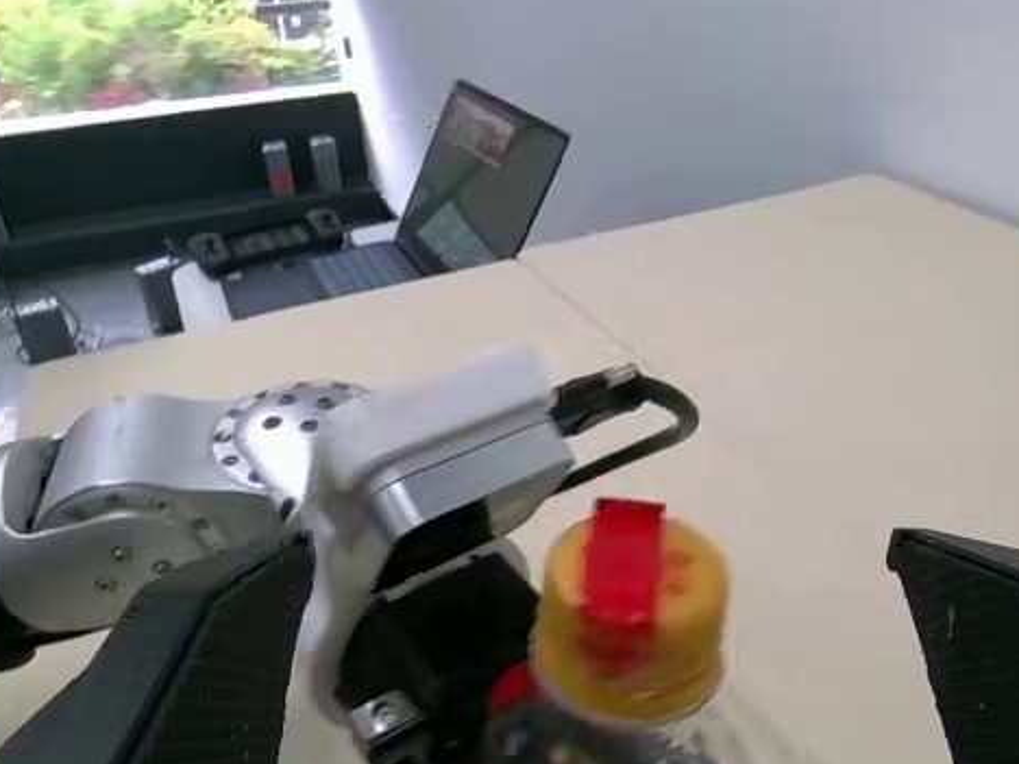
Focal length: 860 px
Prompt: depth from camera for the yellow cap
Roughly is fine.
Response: Roughly 0.12 m from the viewpoint.

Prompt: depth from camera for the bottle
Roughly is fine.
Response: Roughly 0.13 m from the viewpoint.

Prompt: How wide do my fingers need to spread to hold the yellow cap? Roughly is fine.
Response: Just about 0.03 m.

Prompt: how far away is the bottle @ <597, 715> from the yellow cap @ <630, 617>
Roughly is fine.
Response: Estimated: 0.02 m.

